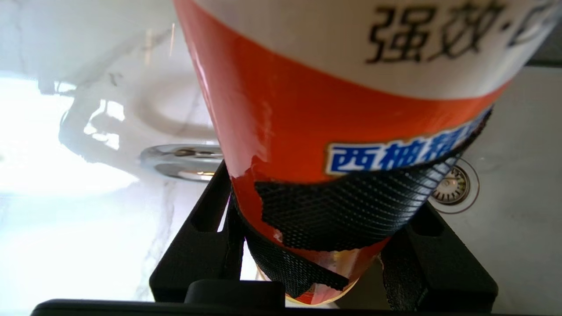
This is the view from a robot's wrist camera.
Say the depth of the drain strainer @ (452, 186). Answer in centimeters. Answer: 54.0 centimeters
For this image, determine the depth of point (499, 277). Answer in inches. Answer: 18.8 inches
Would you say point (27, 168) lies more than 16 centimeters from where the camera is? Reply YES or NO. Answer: YES
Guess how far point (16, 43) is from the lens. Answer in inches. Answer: 13.6 inches
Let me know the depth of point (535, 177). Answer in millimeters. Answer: 442 millimeters
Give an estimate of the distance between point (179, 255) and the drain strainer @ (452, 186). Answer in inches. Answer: 22.8 inches
